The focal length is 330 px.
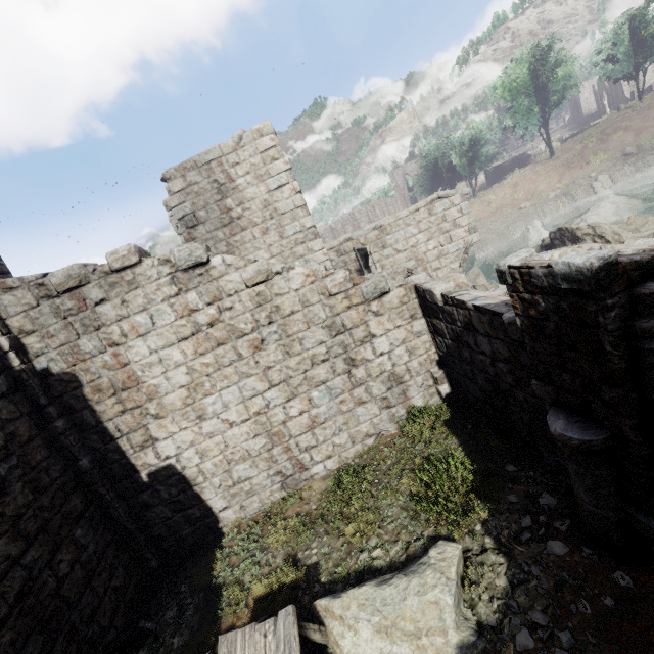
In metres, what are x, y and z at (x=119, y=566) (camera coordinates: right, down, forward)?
(-4.55, 5.24, 7.15)

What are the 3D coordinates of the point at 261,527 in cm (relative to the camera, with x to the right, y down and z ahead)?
(-158, 482, 786)

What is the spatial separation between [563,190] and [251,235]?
126 ft

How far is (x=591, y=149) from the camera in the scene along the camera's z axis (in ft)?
118

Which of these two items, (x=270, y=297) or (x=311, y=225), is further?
(x=311, y=225)

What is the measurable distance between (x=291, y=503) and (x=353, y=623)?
3.63 meters

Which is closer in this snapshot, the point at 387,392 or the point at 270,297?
the point at 270,297

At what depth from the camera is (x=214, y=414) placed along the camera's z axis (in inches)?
305

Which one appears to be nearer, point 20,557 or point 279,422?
point 20,557

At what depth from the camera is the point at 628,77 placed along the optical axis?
38000 mm

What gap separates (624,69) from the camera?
36.9 meters

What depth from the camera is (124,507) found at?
7.64 meters

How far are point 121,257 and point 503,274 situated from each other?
720cm

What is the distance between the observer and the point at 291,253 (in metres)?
12.1

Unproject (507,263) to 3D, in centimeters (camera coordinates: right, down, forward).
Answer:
(224, -79, 406)

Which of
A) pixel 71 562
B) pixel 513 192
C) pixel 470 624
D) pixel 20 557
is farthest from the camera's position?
pixel 513 192

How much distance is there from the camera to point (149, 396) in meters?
7.45

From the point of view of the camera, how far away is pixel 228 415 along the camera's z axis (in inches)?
307

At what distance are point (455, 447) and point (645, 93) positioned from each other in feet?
208

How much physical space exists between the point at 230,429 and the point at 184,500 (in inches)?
83.0

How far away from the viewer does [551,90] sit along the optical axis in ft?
122

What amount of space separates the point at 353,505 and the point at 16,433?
6755mm

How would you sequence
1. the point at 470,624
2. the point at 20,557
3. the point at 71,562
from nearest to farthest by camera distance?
1. the point at 470,624
2. the point at 20,557
3. the point at 71,562
